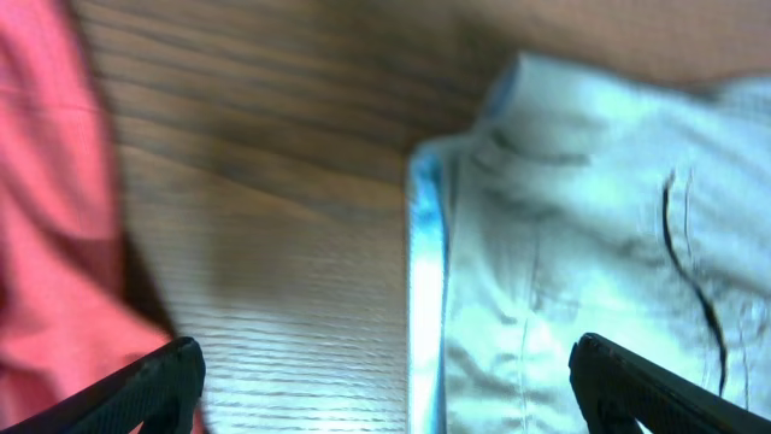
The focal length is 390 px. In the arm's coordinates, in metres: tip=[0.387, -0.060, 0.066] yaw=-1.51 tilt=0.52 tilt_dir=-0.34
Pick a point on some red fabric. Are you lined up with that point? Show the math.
Red fabric: pixel (74, 336)
Where the gripper would land: (347, 297)
Error right in the picture ≈ -0.098 m
Error up in the picture ≈ -0.009 m
Picture right, in the arm's axes = (cos(yaw), sin(yaw)) = (cos(-1.51), sin(-1.51)) = (0.061, -0.998)
Picture up, in the arm's axes = (-sin(yaw), cos(yaw)) = (0.998, 0.061)
Move = error right × picture right + error up × picture up = -0.098 × (0.061, -0.998) + (-0.009) × (0.998, 0.061) = (-0.015, 0.097) m
Target = tip + move = (0.387, -0.060) + (-0.015, 0.097) = (0.372, 0.037) m
Length of the move = √((-0.015)² + 0.097²) = 0.098 m
Lined up (within 0.02 m)? 0.098 ≥ 0.02, so no
